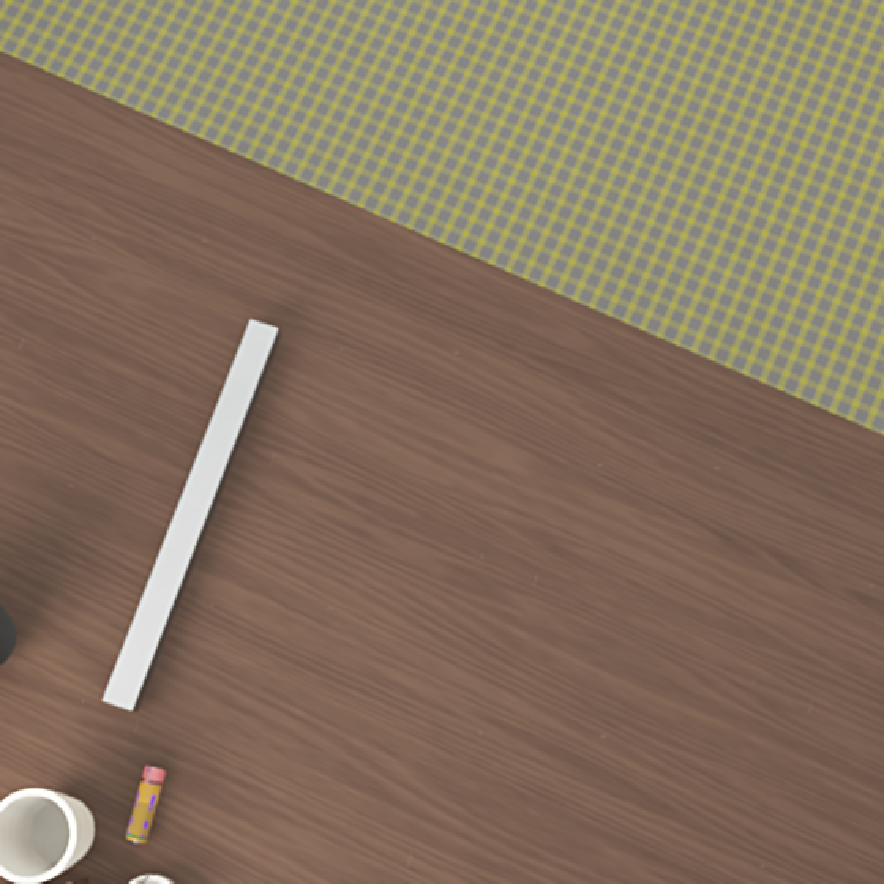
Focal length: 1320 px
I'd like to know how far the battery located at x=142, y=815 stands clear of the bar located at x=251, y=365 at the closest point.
About 4 cm.
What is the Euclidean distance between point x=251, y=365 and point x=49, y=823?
About 36 cm.
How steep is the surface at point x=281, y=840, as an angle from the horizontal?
About 0°.
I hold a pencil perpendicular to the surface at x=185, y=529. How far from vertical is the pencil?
About 0°.
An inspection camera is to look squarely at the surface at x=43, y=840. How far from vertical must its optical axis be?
About 0°.
